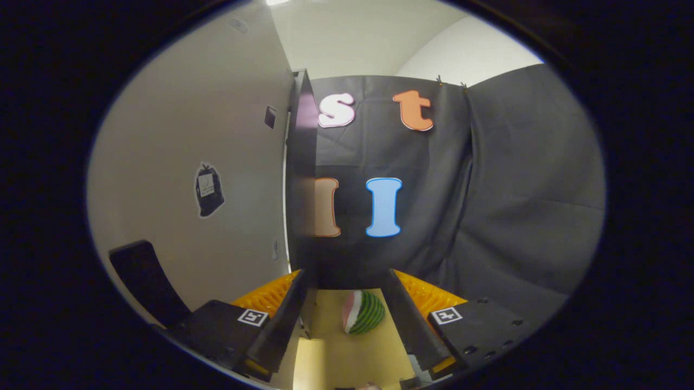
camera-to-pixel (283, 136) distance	32.7 cm.
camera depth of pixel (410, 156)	77.5 cm.
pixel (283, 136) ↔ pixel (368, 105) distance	59.7 cm.
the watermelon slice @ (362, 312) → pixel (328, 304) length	22.5 cm.
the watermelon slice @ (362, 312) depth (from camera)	55.7 cm.
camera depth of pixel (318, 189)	79.6 cm.
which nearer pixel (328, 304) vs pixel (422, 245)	Pixel (328, 304).
